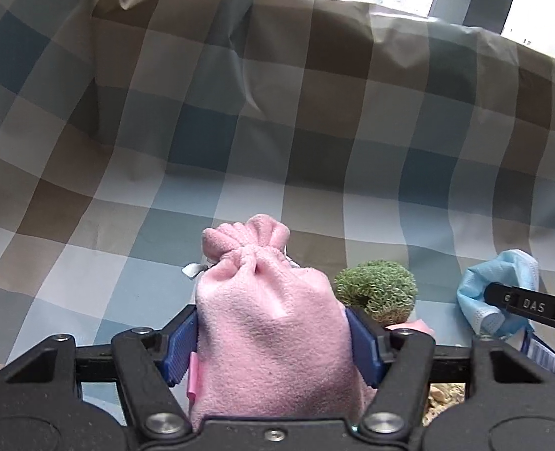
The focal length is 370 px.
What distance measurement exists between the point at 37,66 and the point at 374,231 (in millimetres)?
371

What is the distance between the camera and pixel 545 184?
38.2 cm

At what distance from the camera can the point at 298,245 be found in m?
0.33

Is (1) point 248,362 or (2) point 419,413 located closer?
(2) point 419,413

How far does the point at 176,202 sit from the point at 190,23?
0.17 metres

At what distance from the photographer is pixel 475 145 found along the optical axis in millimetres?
366

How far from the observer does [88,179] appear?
1.117 ft

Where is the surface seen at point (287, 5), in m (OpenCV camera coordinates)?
(0.010, -0.215, 0.318)

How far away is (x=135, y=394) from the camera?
0.220ft

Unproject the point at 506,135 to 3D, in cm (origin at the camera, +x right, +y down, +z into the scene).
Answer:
(26.2, -10.3, 36.0)

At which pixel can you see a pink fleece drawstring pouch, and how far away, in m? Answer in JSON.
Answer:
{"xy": [267, 301], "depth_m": 0.127}

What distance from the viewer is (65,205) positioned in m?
0.32

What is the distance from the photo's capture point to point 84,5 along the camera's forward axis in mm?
281

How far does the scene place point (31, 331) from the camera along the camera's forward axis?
0.741 ft

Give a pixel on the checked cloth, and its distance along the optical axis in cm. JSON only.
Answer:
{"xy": [73, 210], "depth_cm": 31.9}

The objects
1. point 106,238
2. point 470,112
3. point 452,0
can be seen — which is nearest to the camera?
point 106,238

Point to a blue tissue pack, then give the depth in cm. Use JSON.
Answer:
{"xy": [545, 349], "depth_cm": 21.0}

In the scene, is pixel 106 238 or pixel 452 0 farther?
pixel 452 0

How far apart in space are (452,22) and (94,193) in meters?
0.52

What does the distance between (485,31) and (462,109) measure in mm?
107
